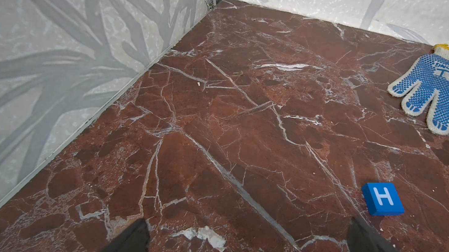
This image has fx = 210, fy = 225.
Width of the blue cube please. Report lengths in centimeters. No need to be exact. 3 cm
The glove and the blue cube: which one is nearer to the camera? the blue cube
